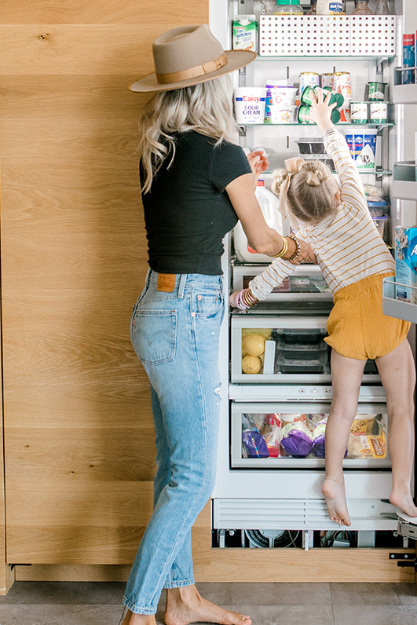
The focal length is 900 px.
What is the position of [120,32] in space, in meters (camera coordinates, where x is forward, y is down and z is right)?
(2.45, -0.77, -0.24)

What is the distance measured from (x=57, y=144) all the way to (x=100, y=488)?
3.23 ft

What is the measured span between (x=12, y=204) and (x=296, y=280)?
849 mm

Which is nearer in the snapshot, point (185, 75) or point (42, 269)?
point (185, 75)

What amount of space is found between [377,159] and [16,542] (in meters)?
1.52

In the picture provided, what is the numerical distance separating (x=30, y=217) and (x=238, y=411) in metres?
0.82

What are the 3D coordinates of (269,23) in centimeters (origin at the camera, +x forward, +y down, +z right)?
(250, -82, 17)

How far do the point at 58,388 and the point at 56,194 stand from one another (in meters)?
0.55

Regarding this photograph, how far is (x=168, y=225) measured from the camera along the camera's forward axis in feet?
7.24

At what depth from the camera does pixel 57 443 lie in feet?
8.62

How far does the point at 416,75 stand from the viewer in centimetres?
219

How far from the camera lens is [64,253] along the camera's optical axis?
2.55 metres

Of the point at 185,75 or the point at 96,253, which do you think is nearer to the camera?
the point at 185,75

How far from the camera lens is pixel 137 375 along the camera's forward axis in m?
2.59

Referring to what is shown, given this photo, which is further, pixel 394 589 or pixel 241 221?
pixel 394 589

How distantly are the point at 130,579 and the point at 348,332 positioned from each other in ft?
2.80

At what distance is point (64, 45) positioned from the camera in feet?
8.08

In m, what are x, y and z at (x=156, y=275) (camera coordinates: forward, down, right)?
(2.27, -0.10, -0.13)

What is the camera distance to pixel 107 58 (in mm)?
2460

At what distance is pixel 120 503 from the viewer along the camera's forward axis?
2653 millimetres

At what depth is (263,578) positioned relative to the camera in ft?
8.99
